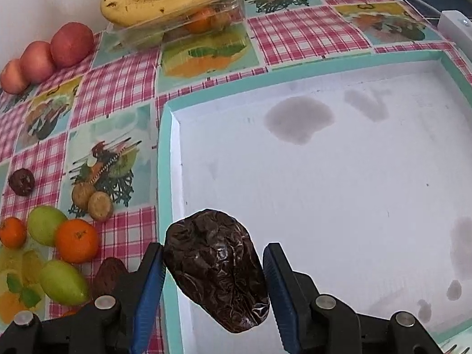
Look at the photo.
> Which border of the frame, left or right, lies nearest the white tray seen at x=405, y=197?
right
> Suppose two copies of the white tray seen at x=405, y=197 slid sideways at the same speed in opposite directions. Which way, right or left, is the one that exits the photo last going?
left
